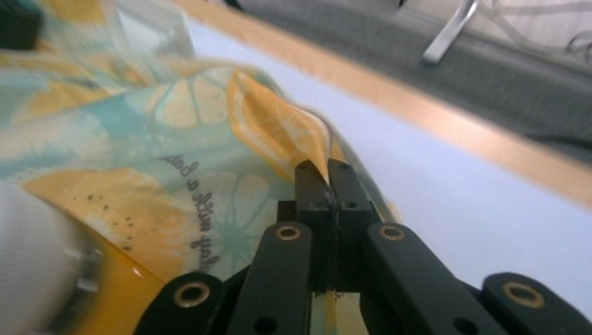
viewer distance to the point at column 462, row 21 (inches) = 53.4
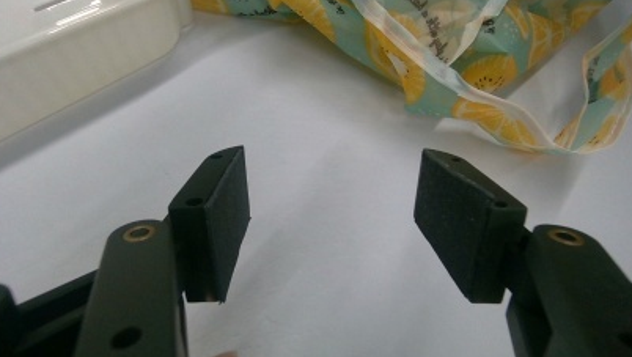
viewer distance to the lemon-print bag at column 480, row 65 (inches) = 7.2
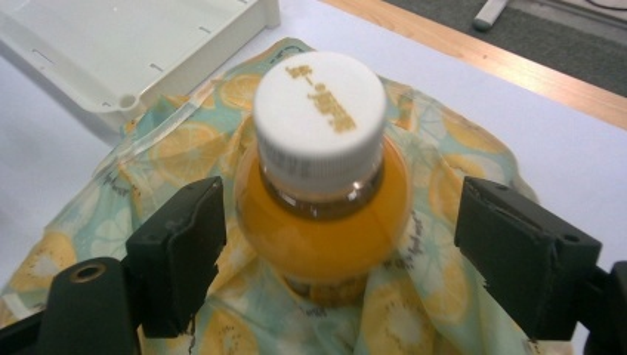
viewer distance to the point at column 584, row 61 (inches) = 45.3
